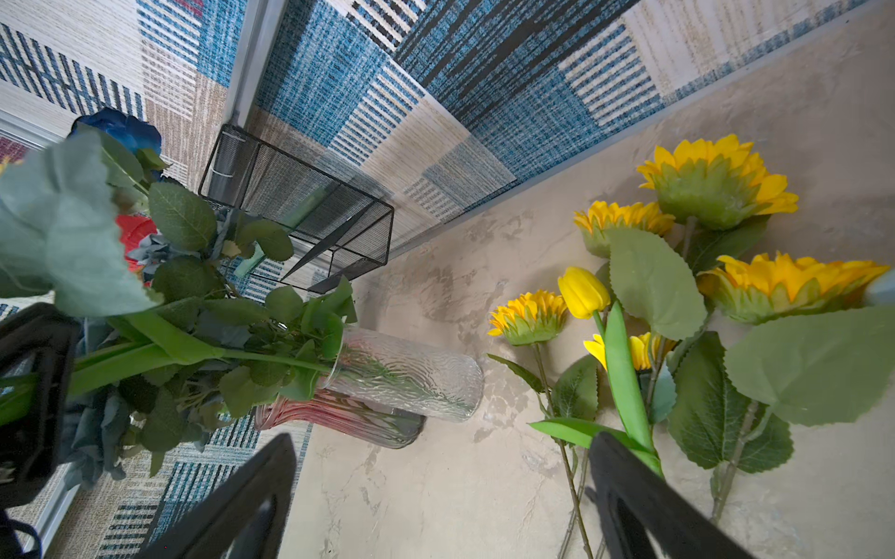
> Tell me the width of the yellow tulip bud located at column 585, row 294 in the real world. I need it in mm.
about 33mm
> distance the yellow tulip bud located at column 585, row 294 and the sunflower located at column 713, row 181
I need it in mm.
about 121mm
